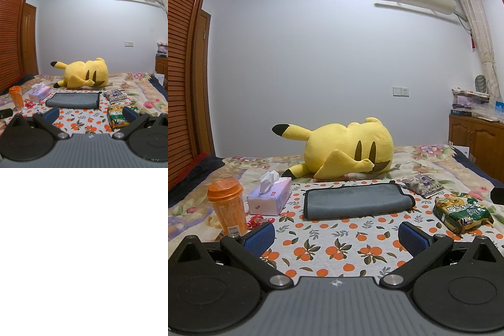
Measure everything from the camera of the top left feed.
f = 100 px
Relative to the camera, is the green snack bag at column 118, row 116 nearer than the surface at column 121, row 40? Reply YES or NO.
YES
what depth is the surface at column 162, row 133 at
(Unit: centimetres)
Roughly 4.3cm.
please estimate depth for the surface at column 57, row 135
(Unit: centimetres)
It's roughly 5.6cm from the lens.
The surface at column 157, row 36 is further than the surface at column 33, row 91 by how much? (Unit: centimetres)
Estimated 76.3cm.
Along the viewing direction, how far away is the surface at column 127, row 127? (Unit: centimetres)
It's roughly 6.2cm from the lens.
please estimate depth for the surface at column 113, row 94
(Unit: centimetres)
About 55.0cm from the camera.
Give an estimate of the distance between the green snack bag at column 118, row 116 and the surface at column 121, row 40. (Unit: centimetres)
Best guess: 163.8cm.
